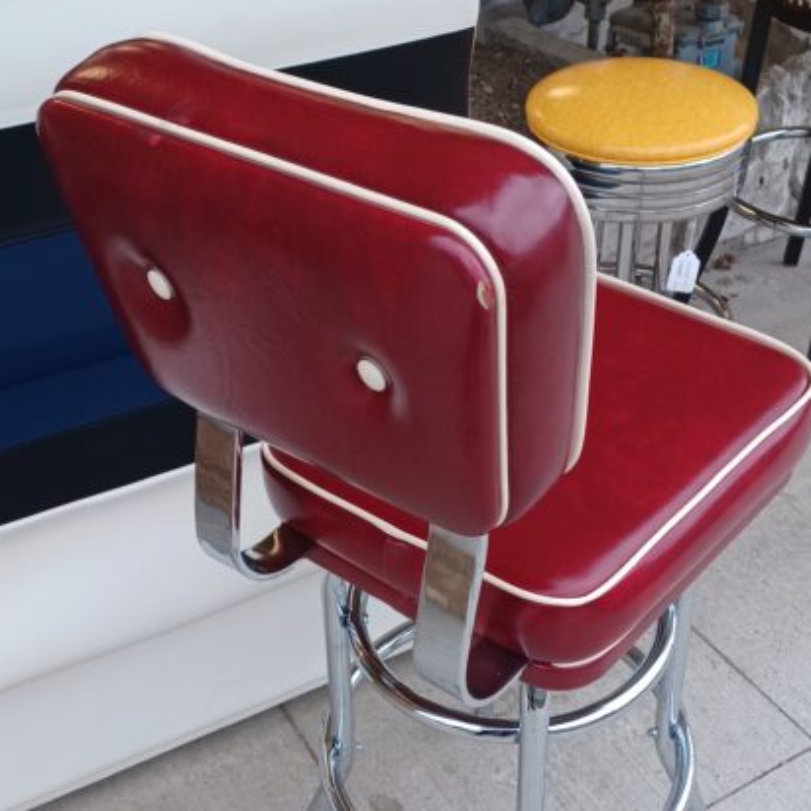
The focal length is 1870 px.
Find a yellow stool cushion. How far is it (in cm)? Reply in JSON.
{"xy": [640, 111], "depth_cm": 246.1}
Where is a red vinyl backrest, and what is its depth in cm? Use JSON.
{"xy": [335, 272], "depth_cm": 139.2}
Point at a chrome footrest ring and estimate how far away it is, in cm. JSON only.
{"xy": [506, 733], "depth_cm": 198.4}
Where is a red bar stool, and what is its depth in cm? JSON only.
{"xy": [428, 410], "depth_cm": 143.4}
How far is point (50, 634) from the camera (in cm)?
227.6
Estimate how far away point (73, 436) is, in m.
2.226
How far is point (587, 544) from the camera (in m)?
1.739
